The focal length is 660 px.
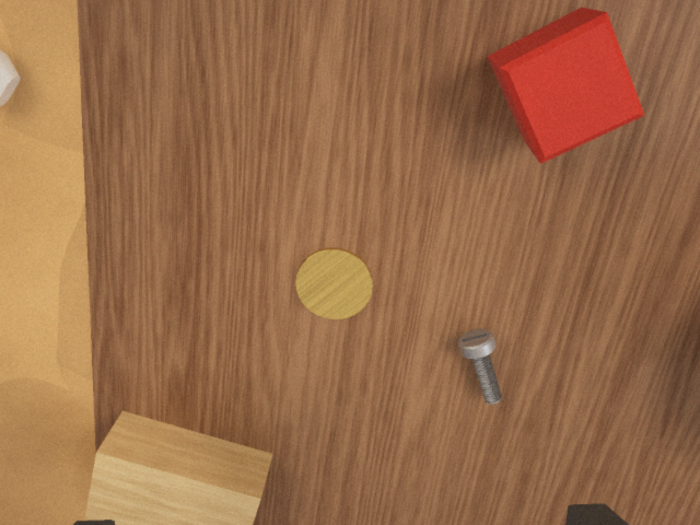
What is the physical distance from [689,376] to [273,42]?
168 mm

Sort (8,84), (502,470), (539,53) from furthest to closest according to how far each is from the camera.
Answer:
(502,470) → (8,84) → (539,53)

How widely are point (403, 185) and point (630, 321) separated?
0.085 metres

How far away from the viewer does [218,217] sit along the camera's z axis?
0.668ft

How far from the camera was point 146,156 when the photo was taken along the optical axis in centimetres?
19.7

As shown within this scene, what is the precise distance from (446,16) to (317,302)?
94mm

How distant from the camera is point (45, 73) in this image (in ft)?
0.623

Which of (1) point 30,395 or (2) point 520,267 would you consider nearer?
(2) point 520,267

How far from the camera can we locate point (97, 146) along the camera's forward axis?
197mm

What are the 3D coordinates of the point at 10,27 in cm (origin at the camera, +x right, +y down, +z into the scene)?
(-9.6, -6.6, 18.5)

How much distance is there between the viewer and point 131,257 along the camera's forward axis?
0.694ft

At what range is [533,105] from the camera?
15.8 centimetres

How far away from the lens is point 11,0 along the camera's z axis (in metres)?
0.182

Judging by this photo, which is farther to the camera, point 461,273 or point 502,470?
point 502,470

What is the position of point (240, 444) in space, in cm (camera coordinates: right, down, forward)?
(-4.0, 6.6, 23.9)

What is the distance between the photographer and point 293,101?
0.188 metres
